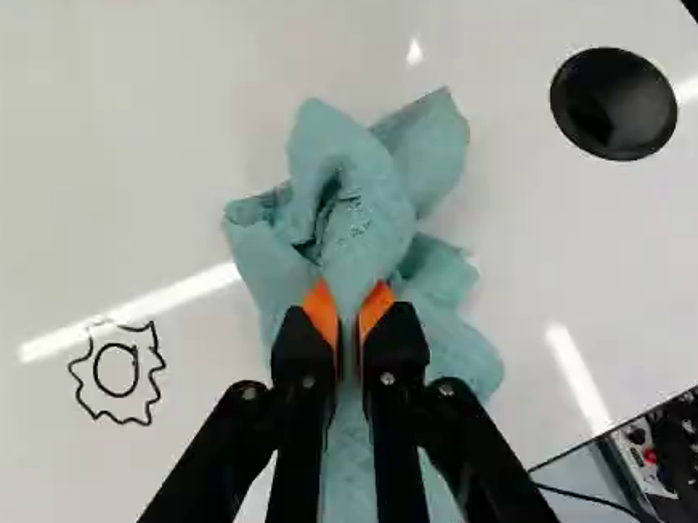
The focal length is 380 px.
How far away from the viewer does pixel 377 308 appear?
5.80 inches

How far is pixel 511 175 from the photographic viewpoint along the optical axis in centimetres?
26.2

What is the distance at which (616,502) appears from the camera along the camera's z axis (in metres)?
0.954

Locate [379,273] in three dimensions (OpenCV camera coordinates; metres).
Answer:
(0.012, 0.004, 0.152)

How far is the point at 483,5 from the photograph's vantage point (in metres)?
0.280

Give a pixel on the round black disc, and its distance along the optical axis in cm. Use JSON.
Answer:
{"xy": [615, 101], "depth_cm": 26.5}

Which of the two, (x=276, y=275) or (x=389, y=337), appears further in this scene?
(x=276, y=275)

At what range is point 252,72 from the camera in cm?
27.9

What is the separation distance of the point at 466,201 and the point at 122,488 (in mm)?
284

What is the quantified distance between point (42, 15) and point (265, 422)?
1.234ft

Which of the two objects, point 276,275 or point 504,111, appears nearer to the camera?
point 276,275

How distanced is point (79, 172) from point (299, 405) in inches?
10.24

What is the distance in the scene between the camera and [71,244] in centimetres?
26.7

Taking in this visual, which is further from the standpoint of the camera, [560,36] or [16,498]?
[560,36]

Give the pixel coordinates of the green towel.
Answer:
(360, 214)

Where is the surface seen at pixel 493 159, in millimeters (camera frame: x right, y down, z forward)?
(101, -72, 264)

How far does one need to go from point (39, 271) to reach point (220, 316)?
0.133 m

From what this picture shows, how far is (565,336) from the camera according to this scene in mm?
247

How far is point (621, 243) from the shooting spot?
0.254 m
